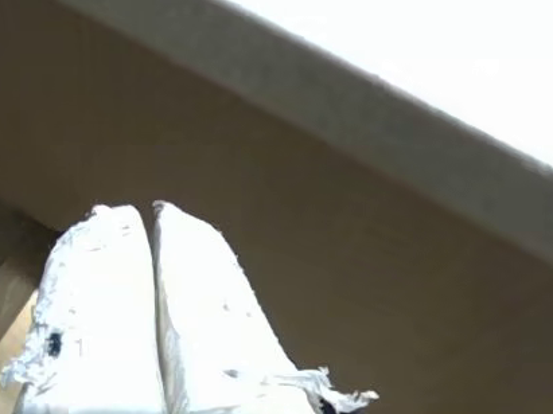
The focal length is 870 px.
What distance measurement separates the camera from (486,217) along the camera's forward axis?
28.8cm

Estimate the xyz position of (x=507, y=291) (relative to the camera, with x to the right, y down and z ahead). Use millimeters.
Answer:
(77, 30, 327)

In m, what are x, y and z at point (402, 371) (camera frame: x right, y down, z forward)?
(0.060, 0.082, 0.453)

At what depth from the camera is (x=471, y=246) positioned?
31.1 cm

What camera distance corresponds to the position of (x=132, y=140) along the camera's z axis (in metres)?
0.378

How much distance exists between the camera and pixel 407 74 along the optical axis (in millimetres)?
254

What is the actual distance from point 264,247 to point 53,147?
0.123 meters

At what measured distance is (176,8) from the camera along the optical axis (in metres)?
0.270

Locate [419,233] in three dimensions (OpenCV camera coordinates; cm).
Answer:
(4.7, 1.0, 32.3)

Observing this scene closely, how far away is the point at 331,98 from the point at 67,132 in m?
0.180

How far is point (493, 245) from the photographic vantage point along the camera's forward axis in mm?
302

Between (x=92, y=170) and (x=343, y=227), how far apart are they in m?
0.152

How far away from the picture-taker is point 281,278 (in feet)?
1.424

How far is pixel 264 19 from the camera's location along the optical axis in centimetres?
25.6

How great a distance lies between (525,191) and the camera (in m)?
0.268

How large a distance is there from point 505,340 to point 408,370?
0.091 metres
